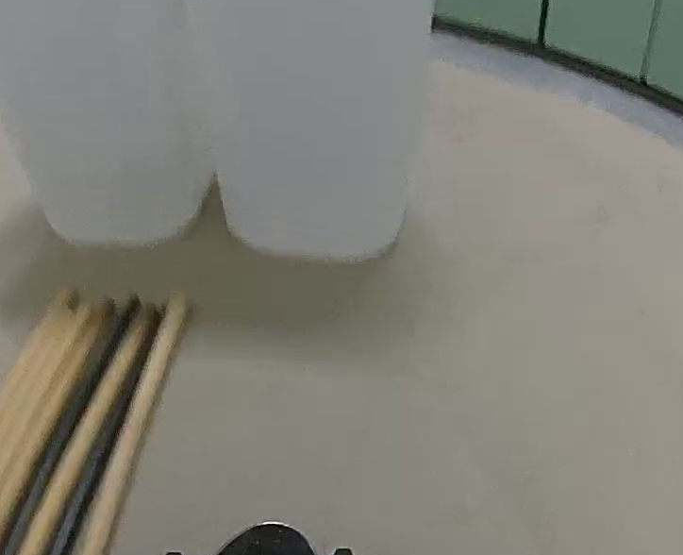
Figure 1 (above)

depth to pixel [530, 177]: 24.3cm
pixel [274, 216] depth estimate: 19.2cm
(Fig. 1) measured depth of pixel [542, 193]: 23.5cm
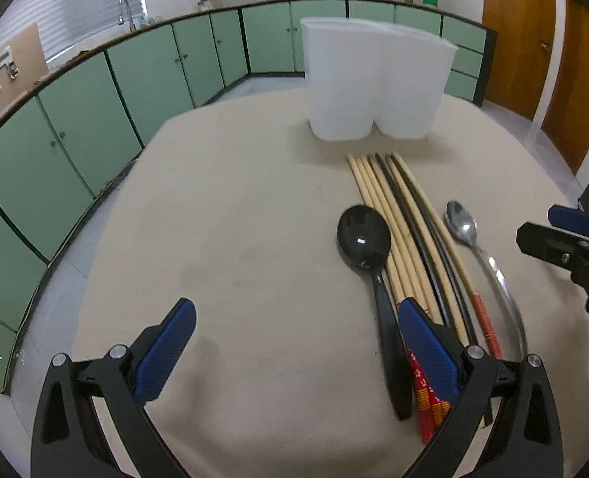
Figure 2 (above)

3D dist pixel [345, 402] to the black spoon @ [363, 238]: 9.7cm
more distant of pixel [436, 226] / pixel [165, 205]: pixel [165, 205]
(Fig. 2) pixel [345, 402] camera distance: 10.6cm
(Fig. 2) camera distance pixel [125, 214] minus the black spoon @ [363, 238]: 5.7cm
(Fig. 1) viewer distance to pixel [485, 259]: 20.3cm
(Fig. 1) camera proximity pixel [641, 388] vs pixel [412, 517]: pixel [412, 517]
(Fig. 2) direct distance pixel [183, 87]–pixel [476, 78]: 219.9cm
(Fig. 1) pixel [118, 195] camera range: 19.2cm
